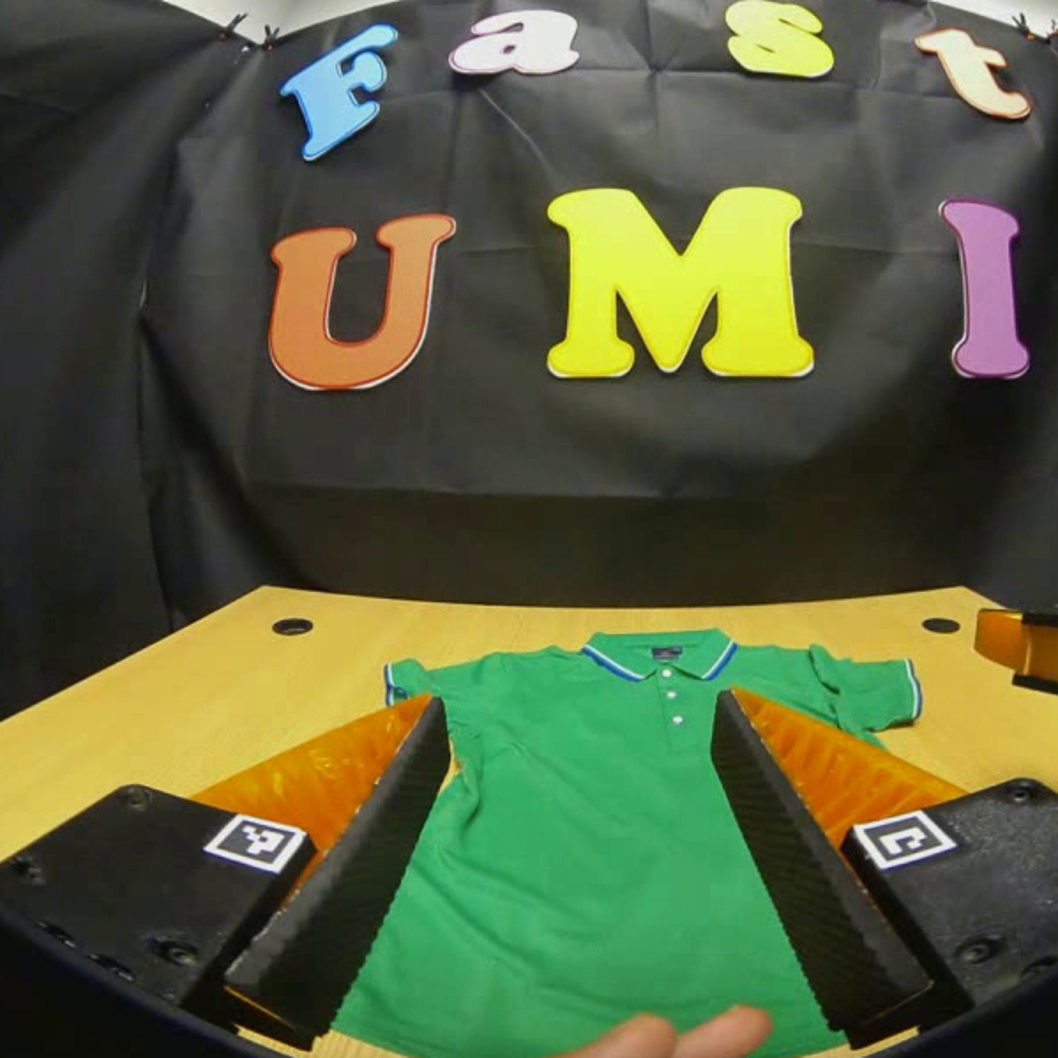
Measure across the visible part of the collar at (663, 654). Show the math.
Physical size ≈ 14.9 cm
Edge pixels: (590, 657), (734, 653)
Size in the image = √((734 - 590)² + (657 - 653)²) = 144 px
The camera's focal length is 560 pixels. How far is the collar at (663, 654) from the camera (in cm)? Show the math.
Depth = focal length × physical size / size in the image = 560 × 14.9 / 144 = 57.9 cm
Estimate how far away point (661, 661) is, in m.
0.545
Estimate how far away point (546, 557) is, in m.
0.729
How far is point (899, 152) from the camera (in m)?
0.643
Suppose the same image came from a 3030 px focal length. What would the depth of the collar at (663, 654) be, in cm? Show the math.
Depth = focal length × physical size / size in the image = 3030 × 14.9 / 144 = 313.5 cm
